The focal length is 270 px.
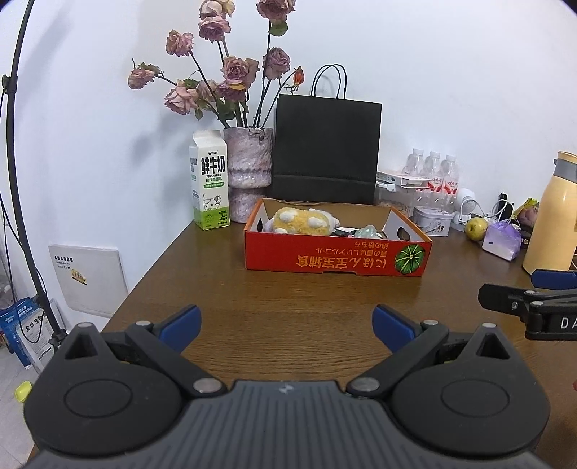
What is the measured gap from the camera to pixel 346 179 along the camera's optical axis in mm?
636

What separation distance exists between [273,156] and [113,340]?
1.953ft

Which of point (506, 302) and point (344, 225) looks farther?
point (344, 225)

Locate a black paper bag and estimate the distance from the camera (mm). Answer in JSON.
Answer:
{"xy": [326, 148], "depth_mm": 614}

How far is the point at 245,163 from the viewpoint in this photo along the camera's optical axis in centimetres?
60.9

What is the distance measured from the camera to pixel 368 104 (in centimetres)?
56.4

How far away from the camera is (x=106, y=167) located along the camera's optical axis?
722mm

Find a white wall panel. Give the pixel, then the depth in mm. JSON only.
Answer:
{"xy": [88, 276], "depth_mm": 864}

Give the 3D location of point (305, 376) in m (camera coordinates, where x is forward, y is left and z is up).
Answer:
(0.253, -0.018, -0.141)

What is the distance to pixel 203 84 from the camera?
0.576m

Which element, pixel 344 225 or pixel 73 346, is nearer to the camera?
pixel 73 346

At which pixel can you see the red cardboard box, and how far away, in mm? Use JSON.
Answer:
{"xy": [337, 258], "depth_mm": 441}

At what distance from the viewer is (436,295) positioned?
399 millimetres

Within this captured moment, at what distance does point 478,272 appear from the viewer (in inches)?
18.60

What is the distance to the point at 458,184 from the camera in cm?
74.4

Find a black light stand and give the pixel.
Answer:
[12,180]

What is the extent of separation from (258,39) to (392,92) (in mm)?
410

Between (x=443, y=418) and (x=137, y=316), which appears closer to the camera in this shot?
(x=443, y=418)

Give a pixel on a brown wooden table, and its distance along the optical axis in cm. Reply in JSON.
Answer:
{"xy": [289, 299], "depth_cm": 38.4}

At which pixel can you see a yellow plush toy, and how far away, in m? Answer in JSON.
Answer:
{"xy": [299, 221], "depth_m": 0.460}

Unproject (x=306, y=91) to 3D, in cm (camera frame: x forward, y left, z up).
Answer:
(65.5, -5.2, 40.5)

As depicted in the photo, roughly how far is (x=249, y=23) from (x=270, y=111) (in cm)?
28.6

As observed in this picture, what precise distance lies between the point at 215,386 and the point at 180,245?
52.7cm
